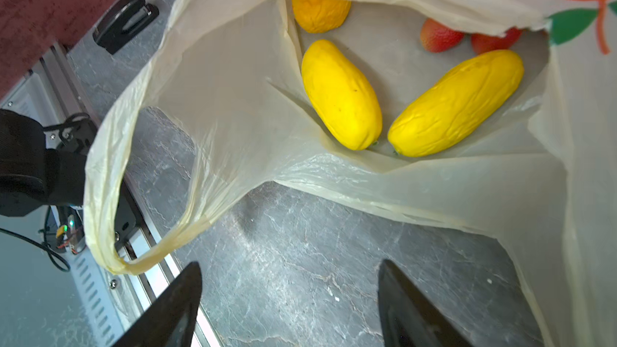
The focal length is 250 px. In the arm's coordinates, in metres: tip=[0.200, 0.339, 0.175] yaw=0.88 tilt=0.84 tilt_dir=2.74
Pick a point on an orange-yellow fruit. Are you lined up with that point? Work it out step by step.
Orange-yellow fruit: pixel (319, 14)
Spot straight below the gripper: (336, 250)
Error right in the picture ≈ -0.001 m
Error up in the picture ≈ 0.224 m
Picture right, in the arm's axes = (cos(yaw), sin(yaw)) = (cos(0.88), sin(0.88)) = (0.637, 0.771)
Picture up, in the arm's axes = (-sin(yaw), cos(yaw)) = (-0.771, 0.637)
Move = error right × picture right + error up × picture up = -0.001 × (0.637, 0.771) + 0.224 × (-0.771, 0.637) = (-0.173, 0.142) m
Goal = tip + move = (0.200, 0.339) + (-0.173, 0.142) = (0.027, 0.481) m
Distance to move = √((-0.173)² + 0.142²) = 0.224 m
Lined up (within 0.02 m)? 0.224 ≥ 0.02, so no
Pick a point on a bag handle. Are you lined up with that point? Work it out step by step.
Bag handle: pixel (101, 190)
Spot straight below the gripper: (336, 250)
Error right in the picture ≈ -0.115 m
Error up in the picture ≈ 0.035 m
Picture right, in the arm's axes = (cos(yaw), sin(yaw)) = (cos(0.88), sin(0.88)) = (0.637, 0.771)
Picture up, in the arm's axes = (-sin(yaw), cos(yaw)) = (-0.771, 0.637)
Move = error right × picture right + error up × picture up = -0.115 × (0.637, 0.771) + 0.035 × (-0.771, 0.637) = (-0.100, -0.066) m
Goal = tip + move = (0.200, 0.339) + (-0.100, -0.066) = (0.100, 0.273) m
Distance to move = √((-0.100)² + (-0.066)²) = 0.120 m
Lined up (within 0.02 m)? 0.120 ≥ 0.02, so no
